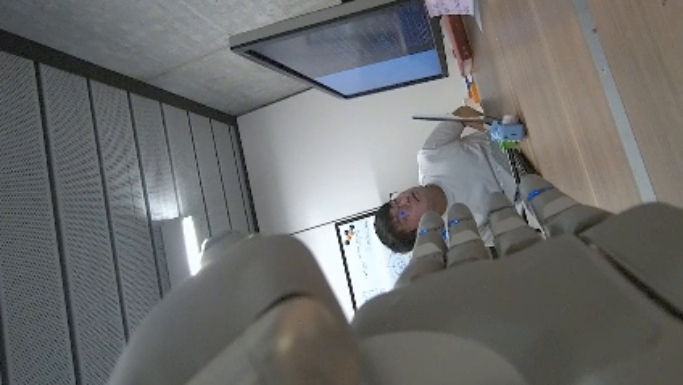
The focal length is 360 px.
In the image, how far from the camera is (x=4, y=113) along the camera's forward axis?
1338 mm

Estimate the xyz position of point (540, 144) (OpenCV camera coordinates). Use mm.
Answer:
(260, -58, 436)

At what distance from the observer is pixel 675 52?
0.509 feet

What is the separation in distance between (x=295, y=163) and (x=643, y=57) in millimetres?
2400

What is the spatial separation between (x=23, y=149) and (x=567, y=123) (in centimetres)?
168.1

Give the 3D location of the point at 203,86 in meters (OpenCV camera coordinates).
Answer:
(-0.773, -0.566, 2.124)

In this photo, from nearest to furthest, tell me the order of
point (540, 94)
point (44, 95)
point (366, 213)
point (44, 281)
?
1. point (540, 94)
2. point (44, 281)
3. point (44, 95)
4. point (366, 213)

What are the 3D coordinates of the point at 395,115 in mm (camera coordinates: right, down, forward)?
(370, -477, 2328)

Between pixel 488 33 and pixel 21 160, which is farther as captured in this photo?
pixel 21 160

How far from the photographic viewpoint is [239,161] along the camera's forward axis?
2576mm

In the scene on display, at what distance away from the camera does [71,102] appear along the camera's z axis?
5.142 ft

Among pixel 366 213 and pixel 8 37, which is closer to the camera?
pixel 8 37

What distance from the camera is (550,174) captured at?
17.17 inches

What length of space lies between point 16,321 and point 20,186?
402mm

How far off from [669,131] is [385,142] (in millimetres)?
2188

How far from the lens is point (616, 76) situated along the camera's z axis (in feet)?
0.700

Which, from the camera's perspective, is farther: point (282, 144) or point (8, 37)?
point (282, 144)

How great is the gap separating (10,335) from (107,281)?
0.337 meters

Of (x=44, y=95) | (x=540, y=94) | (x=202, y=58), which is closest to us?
(x=540, y=94)

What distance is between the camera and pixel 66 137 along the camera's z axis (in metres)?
1.518

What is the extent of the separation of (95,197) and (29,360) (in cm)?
56.0

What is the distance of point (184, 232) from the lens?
1.836 meters

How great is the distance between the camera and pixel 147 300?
1.685 m
